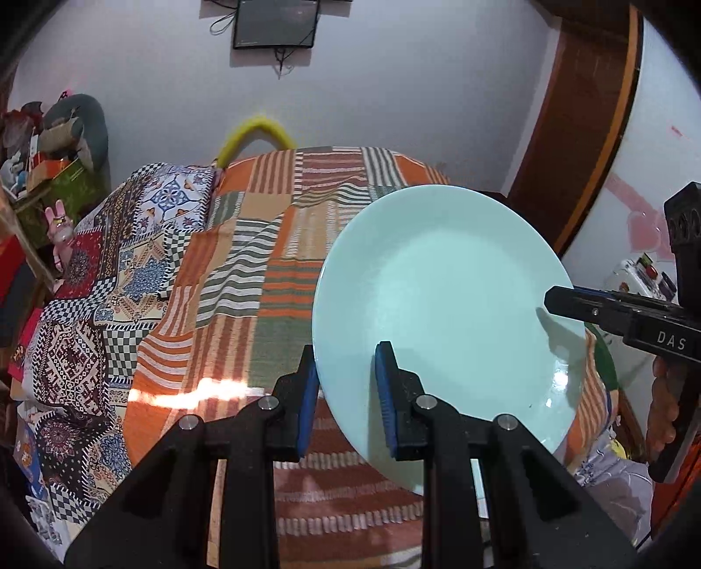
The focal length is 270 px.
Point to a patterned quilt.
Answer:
(110, 280)

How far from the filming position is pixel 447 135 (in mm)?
1601

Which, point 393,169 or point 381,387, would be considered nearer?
point 381,387

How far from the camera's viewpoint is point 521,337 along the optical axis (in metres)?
0.146

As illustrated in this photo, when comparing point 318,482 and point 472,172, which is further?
point 472,172

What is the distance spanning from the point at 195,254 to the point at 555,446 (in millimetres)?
592

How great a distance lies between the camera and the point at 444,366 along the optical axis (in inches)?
5.22

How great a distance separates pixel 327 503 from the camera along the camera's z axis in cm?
18.3

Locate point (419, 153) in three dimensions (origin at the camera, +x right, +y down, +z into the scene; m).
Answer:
(0.469, -0.892, 1.665)

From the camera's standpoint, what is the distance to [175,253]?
0.476 meters

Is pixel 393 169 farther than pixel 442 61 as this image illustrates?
No

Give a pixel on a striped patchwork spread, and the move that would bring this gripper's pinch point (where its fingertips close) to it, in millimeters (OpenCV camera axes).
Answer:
(272,280), offset (-115, -38, 253)

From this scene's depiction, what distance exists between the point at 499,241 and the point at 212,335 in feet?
1.063

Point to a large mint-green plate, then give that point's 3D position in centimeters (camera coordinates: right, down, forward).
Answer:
(447,315), at (5.4, 1.8, 14.4)

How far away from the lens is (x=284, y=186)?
655 mm

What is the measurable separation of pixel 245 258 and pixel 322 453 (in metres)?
0.314

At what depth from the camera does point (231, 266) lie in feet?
1.336

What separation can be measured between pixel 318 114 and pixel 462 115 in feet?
3.306

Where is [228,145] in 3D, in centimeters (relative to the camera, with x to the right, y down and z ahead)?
(-65.1, -73.0, 118.7)

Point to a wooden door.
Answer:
(578, 123)

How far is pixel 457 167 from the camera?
184.8 cm
